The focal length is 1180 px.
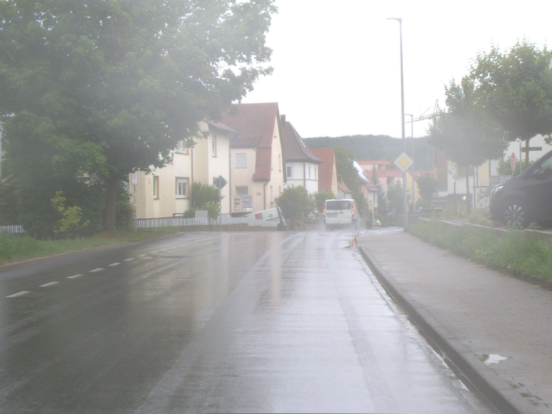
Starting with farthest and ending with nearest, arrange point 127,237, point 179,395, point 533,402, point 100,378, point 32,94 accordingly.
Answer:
point 32,94 → point 127,237 → point 100,378 → point 179,395 → point 533,402

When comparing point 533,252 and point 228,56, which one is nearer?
point 533,252

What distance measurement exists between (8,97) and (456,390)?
33.0m

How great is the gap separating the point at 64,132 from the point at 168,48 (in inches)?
229

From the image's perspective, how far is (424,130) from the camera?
45.1 meters

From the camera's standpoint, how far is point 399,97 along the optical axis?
45.0 meters

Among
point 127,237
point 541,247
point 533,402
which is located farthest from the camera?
point 127,237

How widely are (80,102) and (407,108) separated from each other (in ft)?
43.0

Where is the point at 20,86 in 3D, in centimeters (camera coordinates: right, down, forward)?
(-910, -428, 4225)

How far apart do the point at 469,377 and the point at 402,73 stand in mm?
35811

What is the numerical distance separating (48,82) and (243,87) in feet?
24.3

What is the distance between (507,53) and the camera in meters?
30.6

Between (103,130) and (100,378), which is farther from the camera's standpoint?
(103,130)

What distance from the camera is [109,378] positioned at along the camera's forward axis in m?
9.74

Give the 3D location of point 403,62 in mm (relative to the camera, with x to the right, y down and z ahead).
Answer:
(4859, -5480, 44984)

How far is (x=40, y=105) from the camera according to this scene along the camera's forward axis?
39.4 m

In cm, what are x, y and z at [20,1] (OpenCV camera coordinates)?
(-924, -740, 4293)

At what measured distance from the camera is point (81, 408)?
8.37 m

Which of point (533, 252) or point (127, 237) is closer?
point (533, 252)

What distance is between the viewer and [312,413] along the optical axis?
8.20m

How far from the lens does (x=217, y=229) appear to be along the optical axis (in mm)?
60234

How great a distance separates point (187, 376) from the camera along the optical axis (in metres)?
9.73

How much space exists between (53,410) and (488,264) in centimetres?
1567
